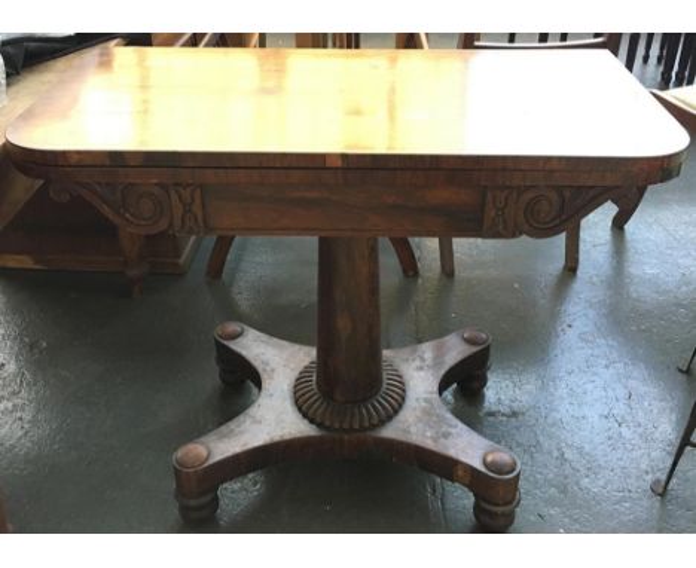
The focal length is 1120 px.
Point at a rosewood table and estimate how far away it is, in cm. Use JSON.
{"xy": [347, 197], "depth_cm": 149.5}
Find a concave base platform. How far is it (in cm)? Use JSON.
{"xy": [388, 439], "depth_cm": 192.7}
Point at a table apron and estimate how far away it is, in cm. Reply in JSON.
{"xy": [347, 208], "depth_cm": 150.6}
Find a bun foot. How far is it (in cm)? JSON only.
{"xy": [494, 515], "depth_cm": 184.2}
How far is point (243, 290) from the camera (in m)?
2.585
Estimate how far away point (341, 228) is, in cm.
152.3
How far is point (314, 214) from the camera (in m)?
1.513
